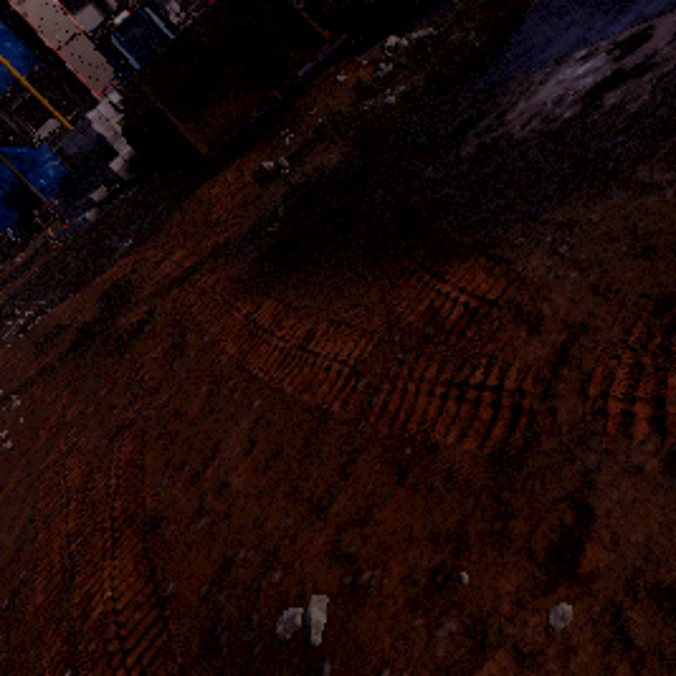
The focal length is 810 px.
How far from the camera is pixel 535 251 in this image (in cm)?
566

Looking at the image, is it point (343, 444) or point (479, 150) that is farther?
point (479, 150)

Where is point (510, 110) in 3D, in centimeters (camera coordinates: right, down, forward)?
(170, -228, 800)

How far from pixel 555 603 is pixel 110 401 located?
7.41 meters

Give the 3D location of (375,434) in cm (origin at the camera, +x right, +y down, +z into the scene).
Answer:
(22, 56, 551)

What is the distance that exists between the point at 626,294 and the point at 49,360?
11.8m

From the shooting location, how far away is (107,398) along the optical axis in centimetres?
1017

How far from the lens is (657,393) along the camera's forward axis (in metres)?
4.02

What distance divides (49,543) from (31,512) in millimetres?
1060

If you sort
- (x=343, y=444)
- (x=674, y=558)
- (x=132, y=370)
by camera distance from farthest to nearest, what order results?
(x=132, y=370), (x=343, y=444), (x=674, y=558)

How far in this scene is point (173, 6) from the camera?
57.8m

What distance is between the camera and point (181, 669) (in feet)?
16.6

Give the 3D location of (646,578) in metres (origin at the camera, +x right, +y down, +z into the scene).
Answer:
(1.09, 0.81, 3.37)

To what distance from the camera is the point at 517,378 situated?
483 cm

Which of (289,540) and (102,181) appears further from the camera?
(102,181)

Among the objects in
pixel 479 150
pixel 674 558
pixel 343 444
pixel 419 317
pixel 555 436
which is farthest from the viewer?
pixel 479 150

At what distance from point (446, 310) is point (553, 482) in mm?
2027

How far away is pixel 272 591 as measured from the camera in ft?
16.0

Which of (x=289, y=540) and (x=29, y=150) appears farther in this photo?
(x=29, y=150)

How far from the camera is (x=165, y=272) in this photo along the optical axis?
43.8ft

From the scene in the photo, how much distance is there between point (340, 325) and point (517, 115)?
2.75 meters

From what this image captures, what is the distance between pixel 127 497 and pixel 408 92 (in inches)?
259

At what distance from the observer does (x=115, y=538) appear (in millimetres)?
6964
